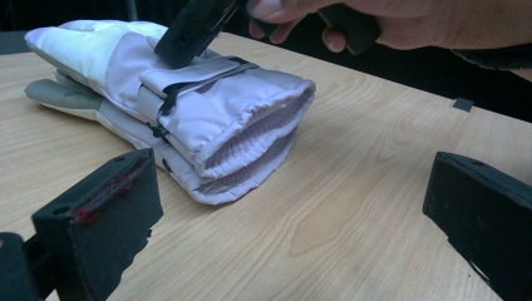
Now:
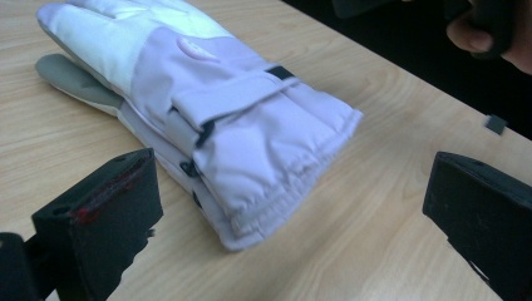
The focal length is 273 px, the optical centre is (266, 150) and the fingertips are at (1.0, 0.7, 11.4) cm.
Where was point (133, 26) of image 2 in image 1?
[108, 33]
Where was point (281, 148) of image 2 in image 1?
[237, 102]
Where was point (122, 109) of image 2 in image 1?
[100, 109]
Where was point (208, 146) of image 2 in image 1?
[173, 109]
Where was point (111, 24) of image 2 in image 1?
[89, 34]
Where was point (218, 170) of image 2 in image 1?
[179, 120]
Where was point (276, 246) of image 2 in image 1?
[250, 206]
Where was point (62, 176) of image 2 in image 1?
[41, 168]
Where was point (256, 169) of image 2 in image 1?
[214, 116]
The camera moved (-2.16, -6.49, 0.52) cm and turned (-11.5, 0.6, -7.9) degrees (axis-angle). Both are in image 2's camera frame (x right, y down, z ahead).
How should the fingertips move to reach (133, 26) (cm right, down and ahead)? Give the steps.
Same point in image 1: (108, 33)
Lens distortion: small
Without the rotation = (108, 33) rotated by (11.5, -0.6, 7.9) degrees = (108, -65)
Parallax in y = -65 - 26 = -91 px
Pixels from centre = -65 - 150 = -215 px
Depth = (focal length * move down - pixels from centre * move ahead) / parallax = (273 * (-6.49) - (-215) * 0.52) / (-91) = (-1771.77 - (-111.8)) / (-91) = -1659.97 / (-91) = 18.2 cm
Right of the camera = (x - centre x) * depth / focal length = (133 - 266) * 18.2 / 273 = -8.9 cm
Down from the camera = (y - centre y) * depth / focal length = (26 - 150) * 18.2 / 273 = -8.3 cm
Offset = (right, down, depth) - fingertips = (-8.9, -8.3, 18.2) - (1.0, 0.7, 11.4) = (-9.9, -9.0, 6.8) cm
Would closing now pinch that exact spot? no
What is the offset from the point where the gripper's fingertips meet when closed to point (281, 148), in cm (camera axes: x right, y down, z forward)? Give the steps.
Same point in image 1: (237, 102)
Lens distortion: small
Without the rotation = (237, 102) rotated by (11.5, -0.6, 7.9) degrees = (244, 39)
Parallax in y = 39 - 148 = -109 px
Pixels from centre = 39 - 150 = -111 px
Depth = (focal length * move down - pixels from centre * move ahead) / parallax = (273 * (-6.49) - (-111) * 0.52) / (-109) = (-1771.77 - (-57.72)) / (-109) = -1714.05 / (-109) = 15.7 cm
Right of the camera = (x - centre x) * depth / focal length = (281 - 266) * 15.7 / 273 = 0.9 cm
Down from the camera = (y - centre y) * depth / focal length = (148 - 150) * 15.7 / 273 = -0.1 cm
Offset = (right, down, depth) - fingertips = (0.9, -0.1, 15.7) - (1.0, 0.7, 11.4) = (-0.1, -0.8, 4.3) cm
Would closing now pinch that exact spot? no
